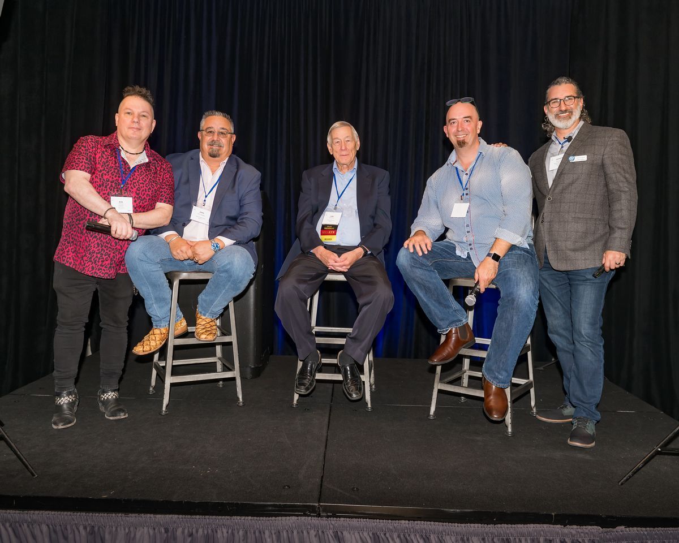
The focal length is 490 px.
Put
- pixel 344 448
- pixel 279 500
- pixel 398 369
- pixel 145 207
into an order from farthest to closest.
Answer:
1. pixel 398 369
2. pixel 145 207
3. pixel 344 448
4. pixel 279 500

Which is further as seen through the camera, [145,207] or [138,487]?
[145,207]

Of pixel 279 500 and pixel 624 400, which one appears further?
pixel 624 400

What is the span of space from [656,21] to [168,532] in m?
3.87

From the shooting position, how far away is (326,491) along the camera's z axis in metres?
1.87

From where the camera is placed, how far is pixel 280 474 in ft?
6.53

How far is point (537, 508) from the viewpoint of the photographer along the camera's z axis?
1.78 m

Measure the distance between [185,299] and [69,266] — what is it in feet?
3.46

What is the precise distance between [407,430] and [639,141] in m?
2.41

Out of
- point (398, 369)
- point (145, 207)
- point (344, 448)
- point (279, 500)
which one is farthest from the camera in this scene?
point (398, 369)

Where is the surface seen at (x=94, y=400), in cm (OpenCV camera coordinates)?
(-143, 75, 285)

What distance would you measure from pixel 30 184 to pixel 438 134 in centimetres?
303

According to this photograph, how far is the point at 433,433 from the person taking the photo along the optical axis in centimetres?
247

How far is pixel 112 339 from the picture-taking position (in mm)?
2617

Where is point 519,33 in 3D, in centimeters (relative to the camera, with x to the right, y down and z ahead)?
(147, -195, 400)

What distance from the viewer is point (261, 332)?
3420mm

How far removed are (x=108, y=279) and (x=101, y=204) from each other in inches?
15.9

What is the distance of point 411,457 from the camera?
7.15ft

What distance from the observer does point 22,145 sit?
3.09 m

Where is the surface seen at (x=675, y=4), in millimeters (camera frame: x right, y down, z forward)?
(1996, -1586, 2898)

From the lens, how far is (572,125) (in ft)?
8.39

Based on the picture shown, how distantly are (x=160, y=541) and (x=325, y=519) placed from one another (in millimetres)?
605

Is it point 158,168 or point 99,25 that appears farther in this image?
point 99,25
